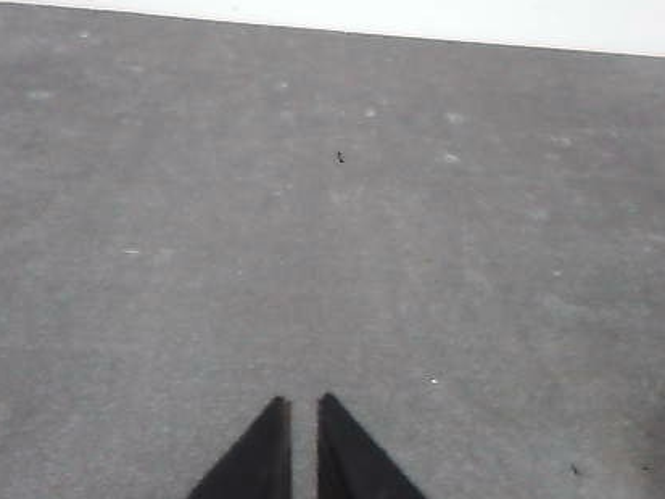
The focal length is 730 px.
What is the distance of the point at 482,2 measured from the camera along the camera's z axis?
28.14 inches

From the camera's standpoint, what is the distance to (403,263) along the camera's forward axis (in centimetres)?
38.2

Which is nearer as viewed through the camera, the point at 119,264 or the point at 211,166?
the point at 119,264

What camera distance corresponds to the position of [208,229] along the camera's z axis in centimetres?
38.8

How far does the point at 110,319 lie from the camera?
317 millimetres

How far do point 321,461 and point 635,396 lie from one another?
0.805 ft

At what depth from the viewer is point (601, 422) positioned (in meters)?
0.30

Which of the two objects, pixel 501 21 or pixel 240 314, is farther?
pixel 501 21

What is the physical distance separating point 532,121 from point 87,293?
0.38 m

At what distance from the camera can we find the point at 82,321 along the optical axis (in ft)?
1.03

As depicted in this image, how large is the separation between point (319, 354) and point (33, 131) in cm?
26.8

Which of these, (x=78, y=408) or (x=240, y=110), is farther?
(x=240, y=110)

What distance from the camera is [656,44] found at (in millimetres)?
751

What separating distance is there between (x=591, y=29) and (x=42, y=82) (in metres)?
0.52

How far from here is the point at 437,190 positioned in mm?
456

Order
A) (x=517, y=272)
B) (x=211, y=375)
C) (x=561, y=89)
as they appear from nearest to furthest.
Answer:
(x=211, y=375), (x=517, y=272), (x=561, y=89)

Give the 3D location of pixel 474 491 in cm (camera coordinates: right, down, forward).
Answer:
(5.0, 8.6, 26.3)

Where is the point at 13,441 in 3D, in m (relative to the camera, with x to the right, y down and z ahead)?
(-0.113, 0.068, 0.256)

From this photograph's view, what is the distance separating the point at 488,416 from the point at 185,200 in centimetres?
20.8

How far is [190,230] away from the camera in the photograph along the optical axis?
38.6cm

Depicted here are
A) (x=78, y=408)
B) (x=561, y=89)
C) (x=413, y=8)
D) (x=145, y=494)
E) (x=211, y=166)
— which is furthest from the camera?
(x=413, y=8)

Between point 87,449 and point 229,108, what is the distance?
32.2 centimetres

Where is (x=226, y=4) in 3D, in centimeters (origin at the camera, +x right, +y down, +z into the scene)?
(-10.2, -23.6, 69.7)
